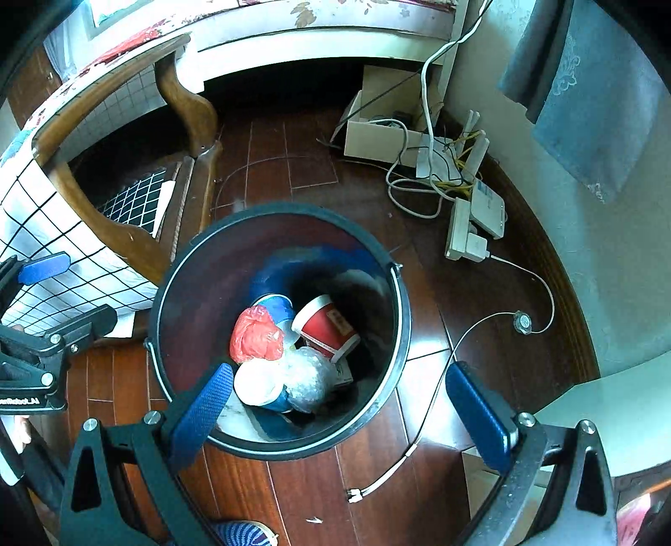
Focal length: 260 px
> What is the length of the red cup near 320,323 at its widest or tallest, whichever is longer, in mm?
84 mm
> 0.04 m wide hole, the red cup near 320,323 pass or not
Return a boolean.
False
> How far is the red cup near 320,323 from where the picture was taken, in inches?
14 in
